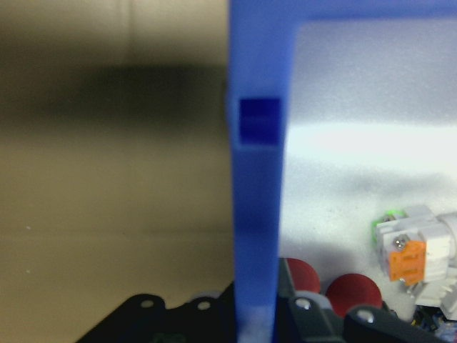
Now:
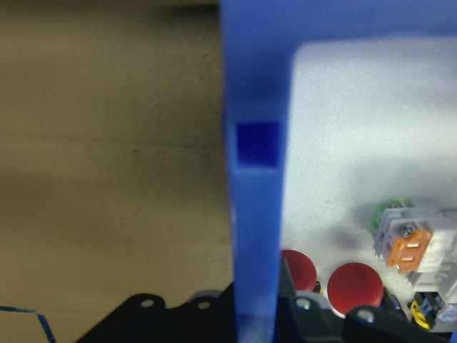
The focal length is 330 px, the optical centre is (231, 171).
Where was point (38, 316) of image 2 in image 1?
out of view
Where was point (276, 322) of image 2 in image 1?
on the gripper
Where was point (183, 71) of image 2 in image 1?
hidden
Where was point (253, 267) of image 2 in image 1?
moved
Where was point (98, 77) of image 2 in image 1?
hidden
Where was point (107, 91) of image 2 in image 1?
hidden
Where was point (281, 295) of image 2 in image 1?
on the gripper
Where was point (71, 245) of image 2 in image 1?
hidden
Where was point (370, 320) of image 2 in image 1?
on the gripper
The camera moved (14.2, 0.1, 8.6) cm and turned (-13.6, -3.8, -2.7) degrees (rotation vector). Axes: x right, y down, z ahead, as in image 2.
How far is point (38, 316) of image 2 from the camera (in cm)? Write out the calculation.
Match in image 1: out of view, so can't triangulate
Depth by eye: about 40.8 cm
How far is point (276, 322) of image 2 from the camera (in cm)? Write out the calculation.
Match in image 1: it moves with the camera, so can't triangulate
Depth by eye: about 11.0 cm
